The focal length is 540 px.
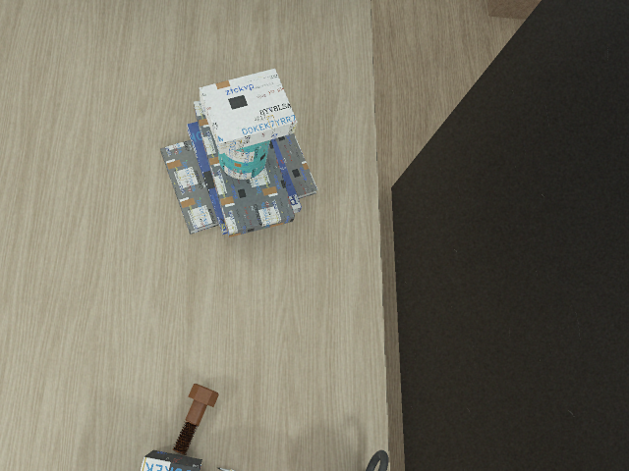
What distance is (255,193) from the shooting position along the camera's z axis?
741 mm

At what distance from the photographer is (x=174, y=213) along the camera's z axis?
77.4cm

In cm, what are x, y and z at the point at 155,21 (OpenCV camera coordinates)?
(-25.7, -34.8, 86.2)

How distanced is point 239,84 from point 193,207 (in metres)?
0.22

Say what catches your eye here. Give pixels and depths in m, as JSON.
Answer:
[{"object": "bolt", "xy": [195, 415], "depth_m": 0.675}, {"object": "box", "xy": [248, 110], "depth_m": 0.608}]

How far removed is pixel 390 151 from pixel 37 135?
134.7 cm

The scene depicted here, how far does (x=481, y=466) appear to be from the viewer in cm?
116.5

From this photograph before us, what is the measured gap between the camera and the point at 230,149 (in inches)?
24.25

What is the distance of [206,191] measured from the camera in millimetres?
776

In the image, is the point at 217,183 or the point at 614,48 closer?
the point at 217,183

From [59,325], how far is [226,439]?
26.7cm

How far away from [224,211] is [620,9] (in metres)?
0.65

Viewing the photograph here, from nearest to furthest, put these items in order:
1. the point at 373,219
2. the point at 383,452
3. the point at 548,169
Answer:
the point at 383,452 < the point at 373,219 < the point at 548,169

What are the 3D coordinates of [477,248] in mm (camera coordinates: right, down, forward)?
(362, 29, 1230)

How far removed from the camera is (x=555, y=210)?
94.9 centimetres

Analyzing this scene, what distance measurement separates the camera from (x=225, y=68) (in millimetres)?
858

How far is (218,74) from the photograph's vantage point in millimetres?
853

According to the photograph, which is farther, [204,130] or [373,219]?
[373,219]
